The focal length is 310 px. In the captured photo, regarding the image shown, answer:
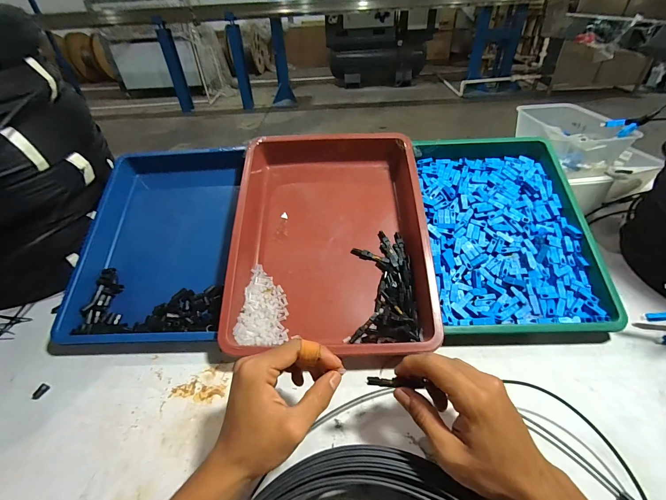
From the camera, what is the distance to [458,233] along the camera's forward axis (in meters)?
0.46

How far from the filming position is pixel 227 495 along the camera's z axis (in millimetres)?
233

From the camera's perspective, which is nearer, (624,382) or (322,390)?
(322,390)

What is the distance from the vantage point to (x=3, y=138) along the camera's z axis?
1.208 ft

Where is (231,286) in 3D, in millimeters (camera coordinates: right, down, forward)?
(-130, 46, 397)

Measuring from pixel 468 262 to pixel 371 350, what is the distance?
196 millimetres

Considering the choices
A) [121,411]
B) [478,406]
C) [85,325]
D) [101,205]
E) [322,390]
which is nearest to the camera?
[478,406]

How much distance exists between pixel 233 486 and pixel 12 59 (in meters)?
0.52

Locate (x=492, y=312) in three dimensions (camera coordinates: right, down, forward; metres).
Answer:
(0.209, 0.082, 0.409)

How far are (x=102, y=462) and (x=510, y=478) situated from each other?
14.62 inches

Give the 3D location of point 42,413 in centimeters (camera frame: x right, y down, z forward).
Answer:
(-32.9, 18.5, 35.3)

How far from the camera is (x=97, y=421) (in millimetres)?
346

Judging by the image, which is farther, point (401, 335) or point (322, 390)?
point (401, 335)

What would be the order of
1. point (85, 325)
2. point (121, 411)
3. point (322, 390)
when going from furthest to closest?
point (85, 325) → point (121, 411) → point (322, 390)

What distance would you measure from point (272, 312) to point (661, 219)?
1.829 ft

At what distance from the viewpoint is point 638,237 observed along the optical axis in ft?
1.55

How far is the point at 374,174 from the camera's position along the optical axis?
20.98 inches

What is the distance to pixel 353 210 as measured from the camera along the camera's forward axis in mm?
505

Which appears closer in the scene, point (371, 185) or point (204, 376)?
point (204, 376)

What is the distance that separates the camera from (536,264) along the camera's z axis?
16.76 inches

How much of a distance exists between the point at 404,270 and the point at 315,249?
137 millimetres

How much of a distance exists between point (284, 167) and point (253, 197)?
0.267 feet

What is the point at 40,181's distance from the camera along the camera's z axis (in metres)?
0.41
